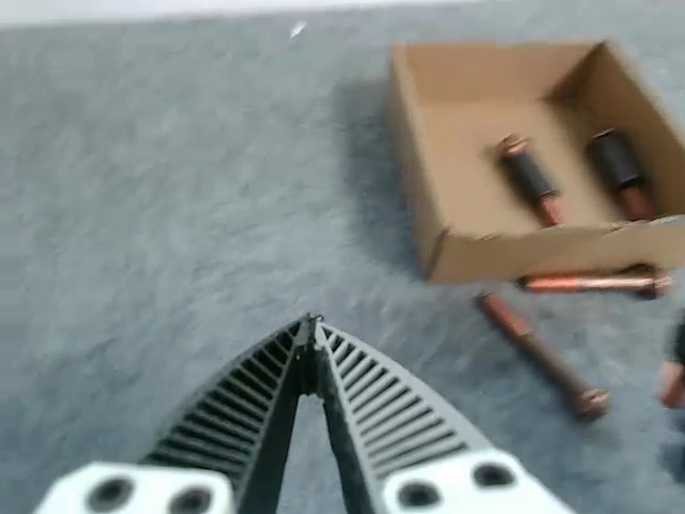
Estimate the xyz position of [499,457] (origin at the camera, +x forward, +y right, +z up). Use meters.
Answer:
(0.078, 0.025, -0.033)

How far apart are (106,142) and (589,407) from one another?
32.8cm

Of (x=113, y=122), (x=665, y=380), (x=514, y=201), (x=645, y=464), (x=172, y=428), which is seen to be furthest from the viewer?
(x=113, y=122)

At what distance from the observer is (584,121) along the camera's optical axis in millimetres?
345

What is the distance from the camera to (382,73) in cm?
37.9

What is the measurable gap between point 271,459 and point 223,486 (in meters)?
0.02

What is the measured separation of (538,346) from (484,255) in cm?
5.2

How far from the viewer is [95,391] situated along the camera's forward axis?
0.23m

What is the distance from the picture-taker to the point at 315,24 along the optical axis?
1.371 ft

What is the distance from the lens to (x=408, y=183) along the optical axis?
286 mm

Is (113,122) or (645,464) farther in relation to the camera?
(113,122)

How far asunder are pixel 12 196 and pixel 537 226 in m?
0.32

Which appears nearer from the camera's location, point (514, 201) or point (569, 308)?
point (569, 308)

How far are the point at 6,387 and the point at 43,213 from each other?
11.0 cm

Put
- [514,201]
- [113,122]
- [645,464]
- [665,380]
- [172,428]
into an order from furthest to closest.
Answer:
[113,122]
[514,201]
[665,380]
[645,464]
[172,428]

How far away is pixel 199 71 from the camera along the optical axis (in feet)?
1.24

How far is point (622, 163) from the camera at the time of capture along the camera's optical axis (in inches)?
11.70

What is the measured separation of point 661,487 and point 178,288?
0.25m

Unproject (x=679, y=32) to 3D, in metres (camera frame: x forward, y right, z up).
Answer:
(0.413, 0.290, 0.193)

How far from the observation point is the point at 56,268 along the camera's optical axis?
0.892 feet

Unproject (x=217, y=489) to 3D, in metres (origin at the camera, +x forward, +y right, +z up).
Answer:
(0.073, -0.019, -0.035)

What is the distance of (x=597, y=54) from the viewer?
33.2 cm

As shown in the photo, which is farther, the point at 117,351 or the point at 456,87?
the point at 456,87
